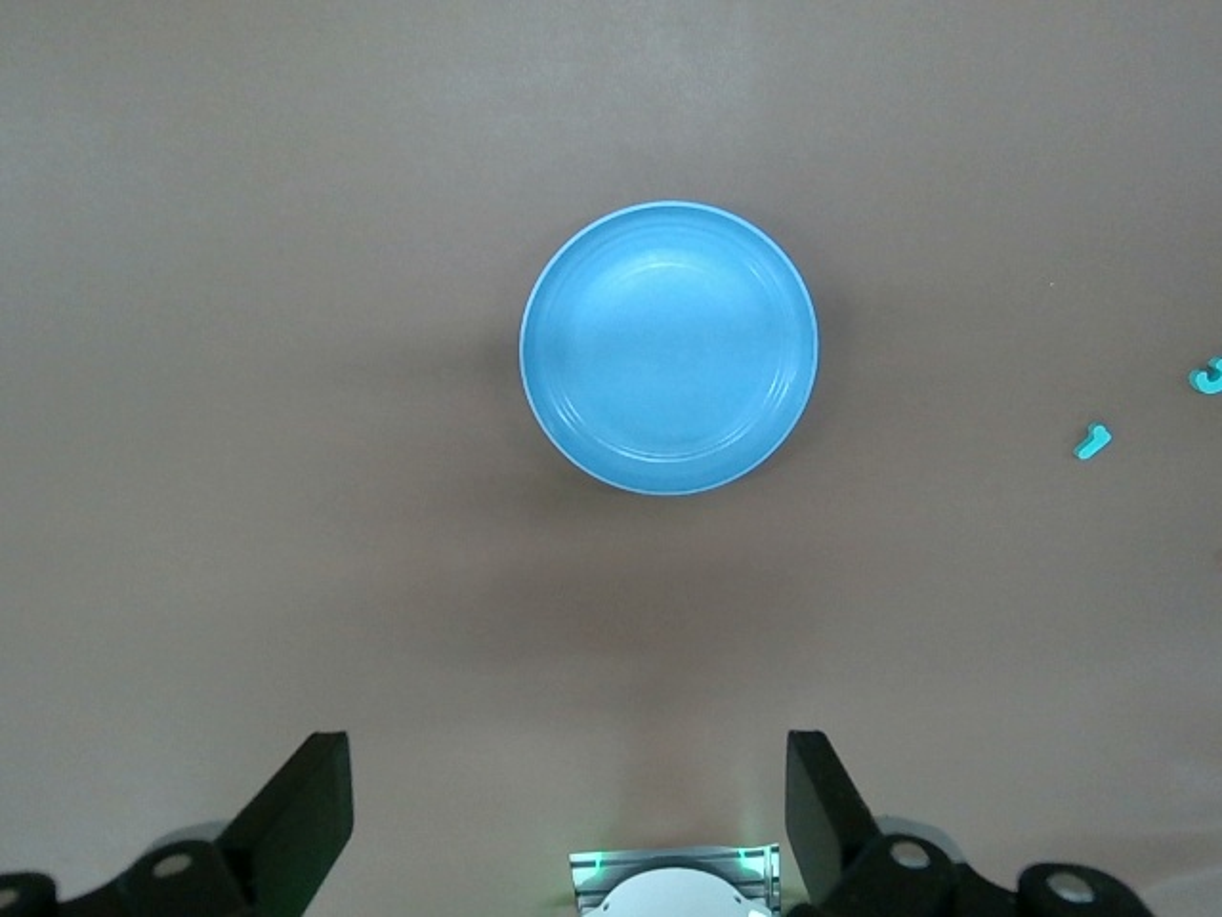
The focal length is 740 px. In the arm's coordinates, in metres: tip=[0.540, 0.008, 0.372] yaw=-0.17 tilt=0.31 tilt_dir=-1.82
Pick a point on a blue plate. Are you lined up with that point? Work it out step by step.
Blue plate: at (669, 354)
Going straight down, the gripper lands at: (613, 349)
Error right in the picture: about 0.038 m
Error up in the picture: about -0.005 m
Picture right, in the arm's axes = (cos(yaw), sin(yaw)) = (cos(-0.17), sin(-0.17)) = (0.986, -0.169)
Picture up, in the arm's axes = (-sin(yaw), cos(yaw)) = (0.169, 0.986)
Move = error right * picture right + error up * picture up = 0.038 * (0.986, -0.169) + (-0.005) * (0.169, 0.986) = (0.037, -0.011) m
New position = tip + move = (0.540, 0.008) + (0.037, -0.011) = (0.577, -0.003) m
Length of the move = sqrt(0.037^2 + (-0.011)^2) = 0.039 m
Lined up (within 0.02 m)? 0.039 >= 0.02, so no
